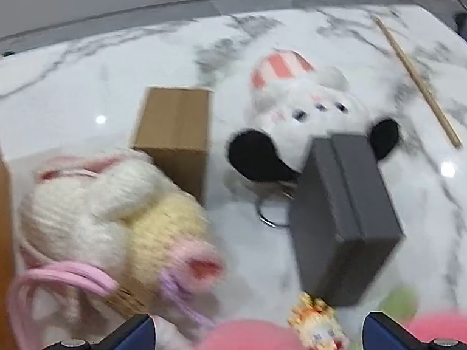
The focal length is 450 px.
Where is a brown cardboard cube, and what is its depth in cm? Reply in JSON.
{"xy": [172, 127], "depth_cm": 26.5}
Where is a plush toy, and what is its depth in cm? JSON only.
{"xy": [301, 102], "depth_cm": 28.2}
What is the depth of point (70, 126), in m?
0.339
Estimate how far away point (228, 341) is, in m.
0.200
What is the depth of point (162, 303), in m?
0.220
